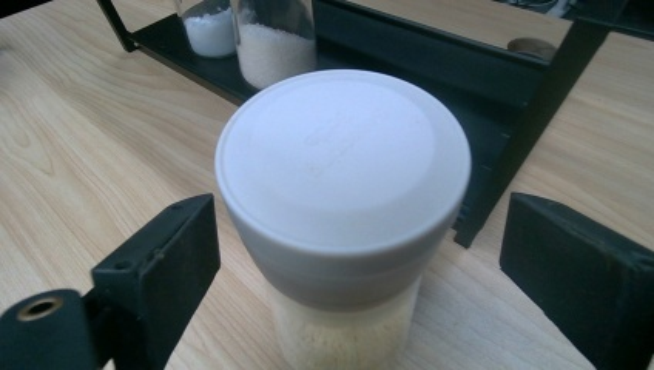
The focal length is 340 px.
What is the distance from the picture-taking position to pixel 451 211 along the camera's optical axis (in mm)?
62

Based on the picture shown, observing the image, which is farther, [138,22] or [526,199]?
[138,22]

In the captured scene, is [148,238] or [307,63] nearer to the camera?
[148,238]

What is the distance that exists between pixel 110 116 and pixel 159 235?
0.845 ft

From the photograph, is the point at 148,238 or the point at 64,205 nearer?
the point at 148,238

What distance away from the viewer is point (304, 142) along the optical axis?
0.070 meters

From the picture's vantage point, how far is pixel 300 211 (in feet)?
0.197

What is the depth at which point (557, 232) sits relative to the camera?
7.6 cm

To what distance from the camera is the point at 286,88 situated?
0.269 ft

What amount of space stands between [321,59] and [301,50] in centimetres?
6.8

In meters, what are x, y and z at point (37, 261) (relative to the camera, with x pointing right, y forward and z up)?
(-0.167, 0.192, -0.044)

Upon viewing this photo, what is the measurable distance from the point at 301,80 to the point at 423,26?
0.954 ft

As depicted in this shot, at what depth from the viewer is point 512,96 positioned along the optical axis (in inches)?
10.32

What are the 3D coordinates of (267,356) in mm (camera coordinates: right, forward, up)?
(-28, 157, -81)

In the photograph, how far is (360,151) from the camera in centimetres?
6.8

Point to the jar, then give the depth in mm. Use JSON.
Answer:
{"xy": [343, 208], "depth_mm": 60}

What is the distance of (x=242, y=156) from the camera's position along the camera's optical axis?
6.8 cm
